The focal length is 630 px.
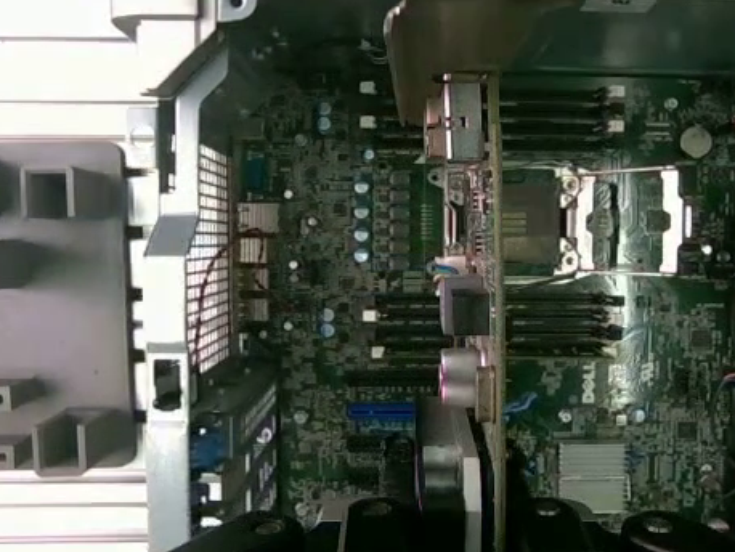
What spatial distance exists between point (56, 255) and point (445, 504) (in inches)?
14.68

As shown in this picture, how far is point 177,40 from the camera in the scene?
24.3 centimetres

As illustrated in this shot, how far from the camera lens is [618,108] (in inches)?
14.25

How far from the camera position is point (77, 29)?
0.413 m

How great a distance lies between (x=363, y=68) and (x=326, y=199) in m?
0.081

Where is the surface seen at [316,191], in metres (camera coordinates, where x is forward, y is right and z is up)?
(0.389, -0.030, 0.051)

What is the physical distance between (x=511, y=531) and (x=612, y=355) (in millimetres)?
286

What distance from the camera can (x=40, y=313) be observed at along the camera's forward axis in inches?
16.49

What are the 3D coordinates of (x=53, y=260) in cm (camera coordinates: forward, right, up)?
(41.6, -19.8, 1.0)

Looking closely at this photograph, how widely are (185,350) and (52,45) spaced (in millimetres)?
276

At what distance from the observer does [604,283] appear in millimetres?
379

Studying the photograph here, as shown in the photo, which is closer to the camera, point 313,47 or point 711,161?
point 313,47

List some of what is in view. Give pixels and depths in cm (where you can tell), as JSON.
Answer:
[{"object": "gpu", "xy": [490, 280]}, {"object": "grey holder", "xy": [24, 312], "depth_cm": 41.9}, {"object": "motherboard", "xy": [652, 406], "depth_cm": 38.2}]

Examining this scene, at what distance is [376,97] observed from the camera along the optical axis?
378 mm

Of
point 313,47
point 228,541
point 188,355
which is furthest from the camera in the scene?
point 313,47

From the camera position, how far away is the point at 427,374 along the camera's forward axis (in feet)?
1.273

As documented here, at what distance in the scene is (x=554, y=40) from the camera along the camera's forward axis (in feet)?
1.043

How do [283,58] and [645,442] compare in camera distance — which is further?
[645,442]
